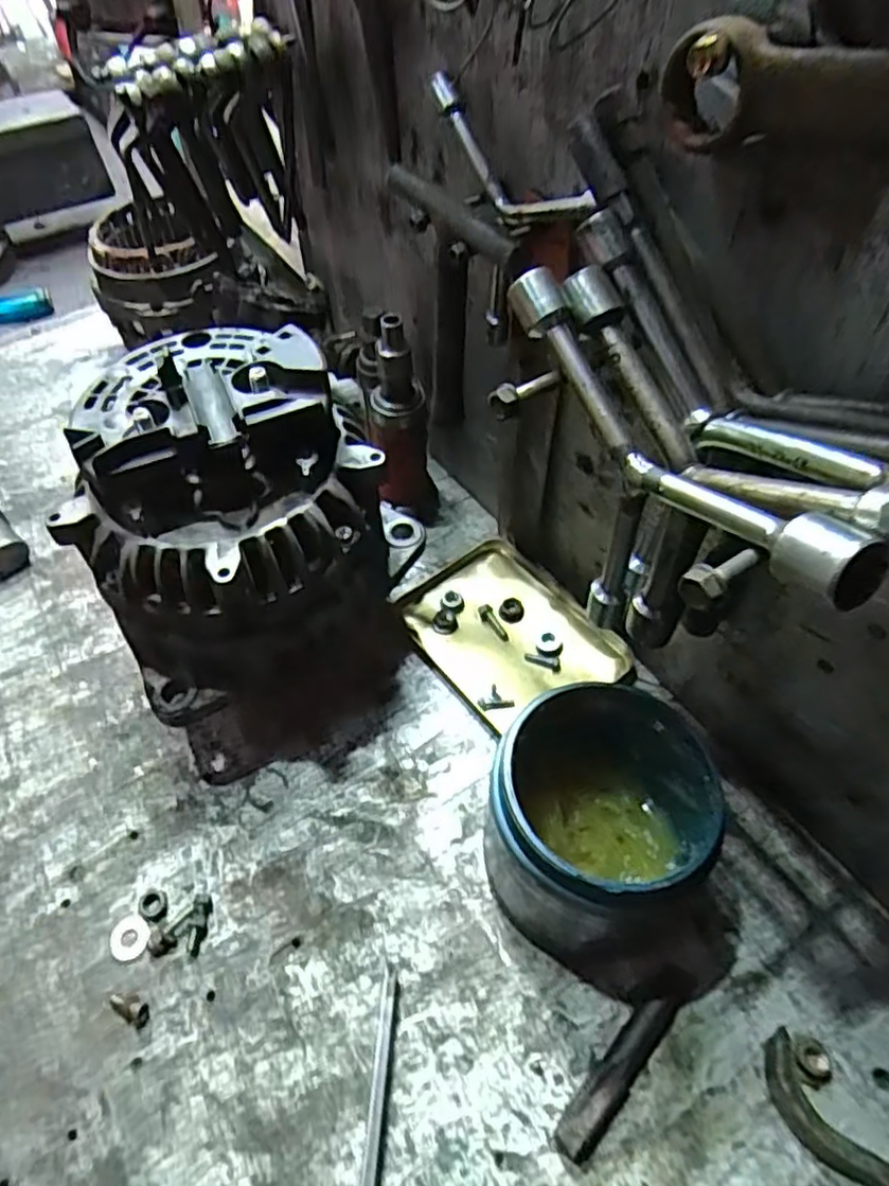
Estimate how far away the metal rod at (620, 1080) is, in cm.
29.6
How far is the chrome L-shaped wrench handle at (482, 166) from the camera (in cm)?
32.0
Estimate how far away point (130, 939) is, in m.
0.344
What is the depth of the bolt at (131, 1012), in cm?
32.7
